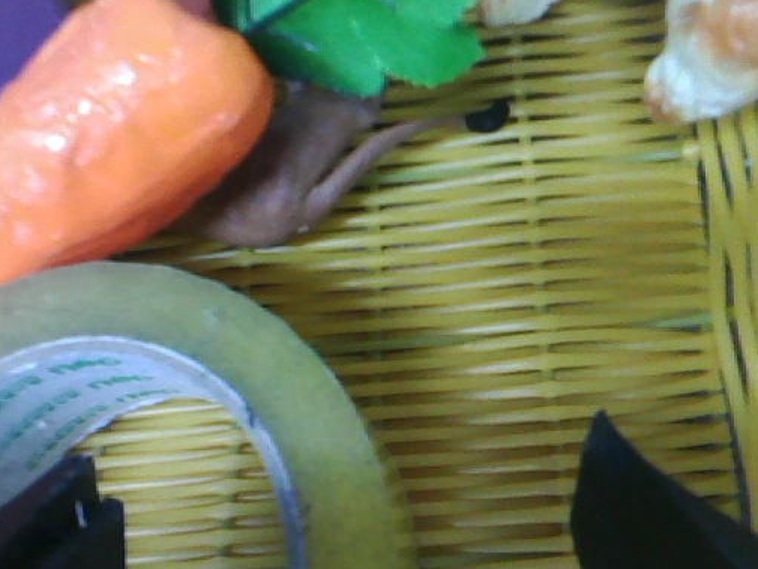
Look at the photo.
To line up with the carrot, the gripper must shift left.
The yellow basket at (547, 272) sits 0.18 metres from the camera.
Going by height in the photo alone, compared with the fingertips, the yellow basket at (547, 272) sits higher.
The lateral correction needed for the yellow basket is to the right.
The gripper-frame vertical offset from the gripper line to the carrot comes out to 0.06 metres up.
